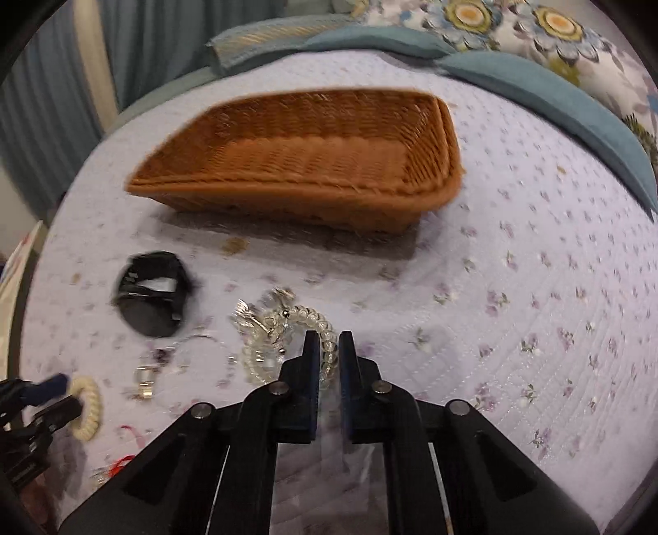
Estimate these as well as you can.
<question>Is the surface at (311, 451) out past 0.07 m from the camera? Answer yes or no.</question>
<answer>yes</answer>
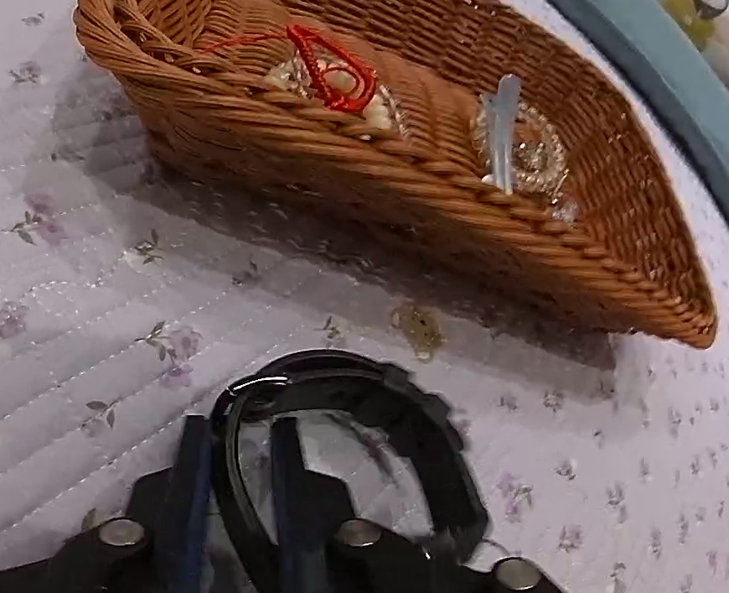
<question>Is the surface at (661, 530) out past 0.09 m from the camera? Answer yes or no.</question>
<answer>yes</answer>
